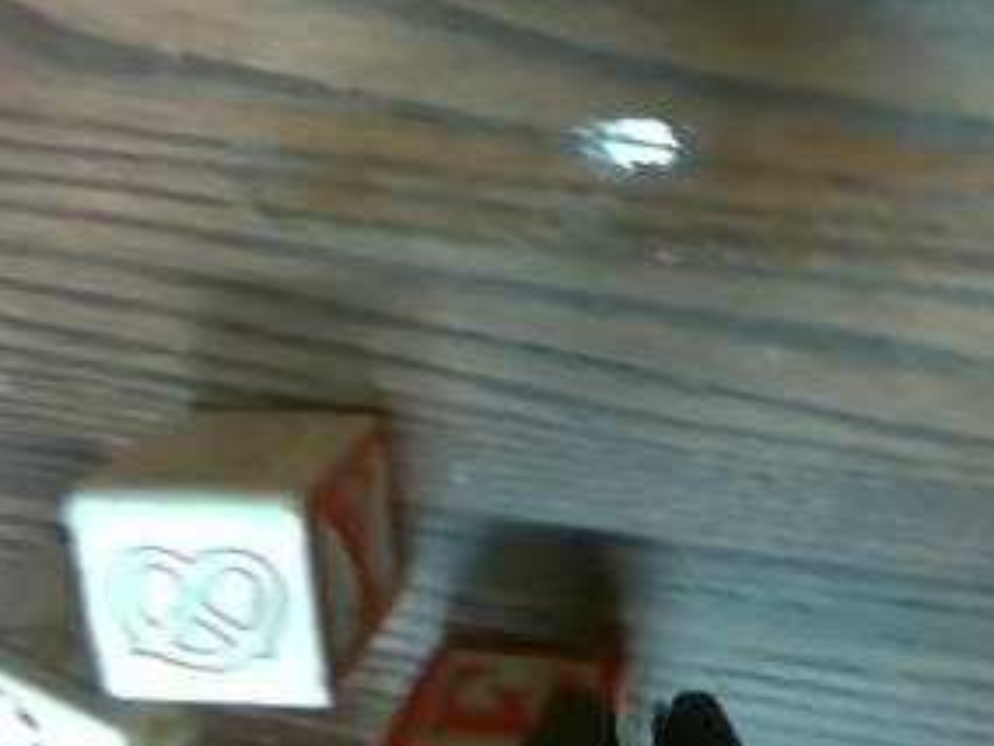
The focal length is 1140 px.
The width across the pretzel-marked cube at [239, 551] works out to 0.04 meters.
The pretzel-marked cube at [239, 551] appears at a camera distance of 0.14 meters.
